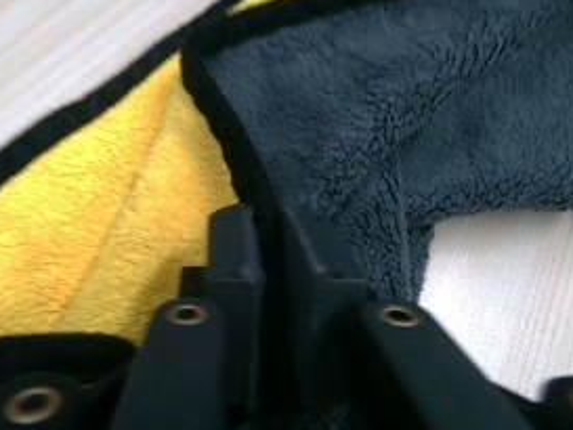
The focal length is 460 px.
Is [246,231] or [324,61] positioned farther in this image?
[324,61]

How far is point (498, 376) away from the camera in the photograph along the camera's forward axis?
136 millimetres

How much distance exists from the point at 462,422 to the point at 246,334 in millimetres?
36

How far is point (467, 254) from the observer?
0.153 meters

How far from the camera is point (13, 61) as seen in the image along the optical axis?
14.7 cm

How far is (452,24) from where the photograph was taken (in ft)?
0.451

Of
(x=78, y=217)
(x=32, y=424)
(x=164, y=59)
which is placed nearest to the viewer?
(x=32, y=424)

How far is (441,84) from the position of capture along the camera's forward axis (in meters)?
0.127

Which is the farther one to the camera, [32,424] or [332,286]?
[332,286]

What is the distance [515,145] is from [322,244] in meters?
0.077

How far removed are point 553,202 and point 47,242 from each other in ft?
0.456

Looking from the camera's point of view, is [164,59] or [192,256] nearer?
[192,256]

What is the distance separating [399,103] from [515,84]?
4.4 centimetres

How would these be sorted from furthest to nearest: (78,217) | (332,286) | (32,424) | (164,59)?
(164,59), (78,217), (332,286), (32,424)

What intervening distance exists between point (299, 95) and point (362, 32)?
30 mm

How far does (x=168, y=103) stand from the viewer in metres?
0.142

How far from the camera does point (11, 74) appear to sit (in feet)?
0.474

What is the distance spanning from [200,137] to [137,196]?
2.8 centimetres

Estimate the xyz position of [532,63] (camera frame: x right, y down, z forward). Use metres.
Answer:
(0.073, -0.046, 0.148)

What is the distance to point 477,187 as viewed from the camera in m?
0.126

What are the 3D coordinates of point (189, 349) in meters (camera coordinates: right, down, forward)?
(-0.013, 0.019, 0.062)

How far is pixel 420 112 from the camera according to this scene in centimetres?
12.5

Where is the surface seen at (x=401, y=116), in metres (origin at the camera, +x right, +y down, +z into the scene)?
(0.029, -0.025, 0.122)
